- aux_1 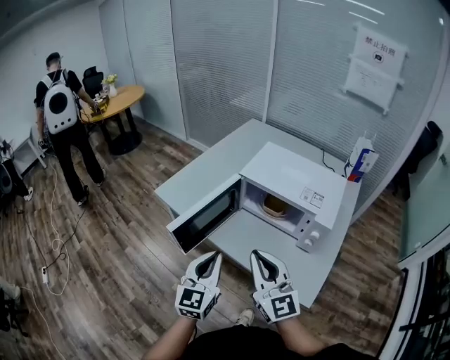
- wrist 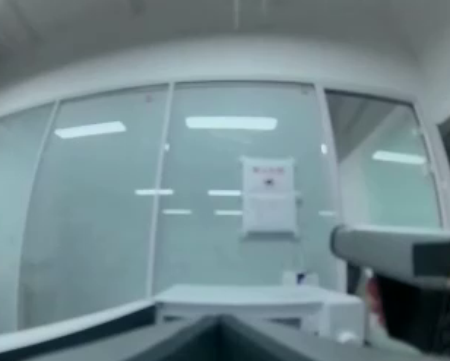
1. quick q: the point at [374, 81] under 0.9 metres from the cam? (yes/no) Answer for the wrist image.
No
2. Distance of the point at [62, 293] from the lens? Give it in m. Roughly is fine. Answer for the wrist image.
1.1 metres
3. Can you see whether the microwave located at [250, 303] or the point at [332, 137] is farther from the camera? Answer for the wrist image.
The point at [332, 137]
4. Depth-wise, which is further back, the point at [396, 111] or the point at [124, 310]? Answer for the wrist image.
The point at [396, 111]
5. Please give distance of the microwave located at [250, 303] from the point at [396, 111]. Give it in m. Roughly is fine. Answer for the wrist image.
2.1 metres
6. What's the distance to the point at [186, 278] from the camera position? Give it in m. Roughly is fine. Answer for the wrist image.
1.1 metres
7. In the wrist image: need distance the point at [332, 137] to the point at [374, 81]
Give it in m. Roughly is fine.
0.8 metres
